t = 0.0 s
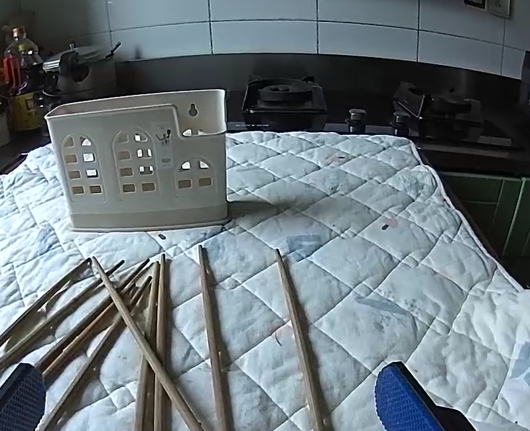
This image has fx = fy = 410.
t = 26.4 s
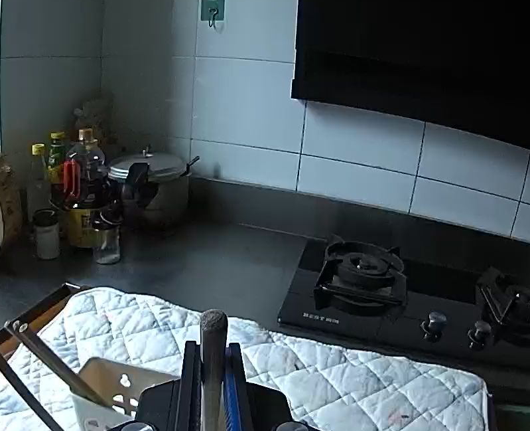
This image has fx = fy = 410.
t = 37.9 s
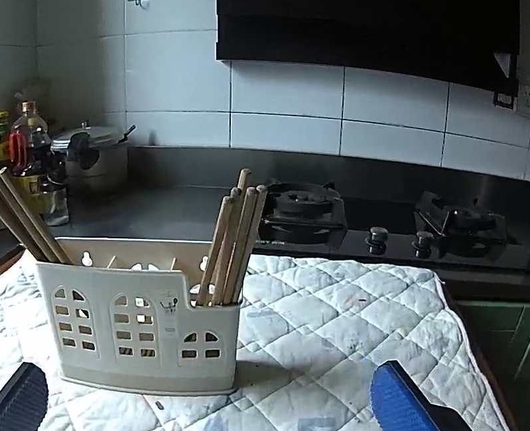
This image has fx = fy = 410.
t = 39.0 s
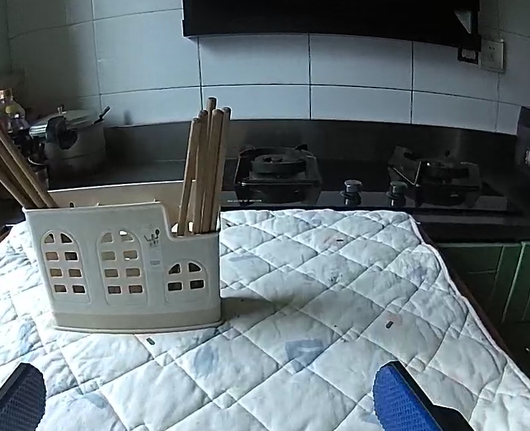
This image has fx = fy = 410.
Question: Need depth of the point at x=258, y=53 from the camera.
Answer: It's about 1141 mm away.

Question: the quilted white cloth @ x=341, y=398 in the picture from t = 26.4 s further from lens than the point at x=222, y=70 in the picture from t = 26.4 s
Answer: No

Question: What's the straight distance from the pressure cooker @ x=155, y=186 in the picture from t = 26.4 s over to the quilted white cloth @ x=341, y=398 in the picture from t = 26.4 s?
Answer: About 678 mm apart.

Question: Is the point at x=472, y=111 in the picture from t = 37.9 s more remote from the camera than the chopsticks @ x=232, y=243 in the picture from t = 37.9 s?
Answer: Yes

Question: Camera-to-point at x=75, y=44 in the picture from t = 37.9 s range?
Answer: Depth: 1112 mm.

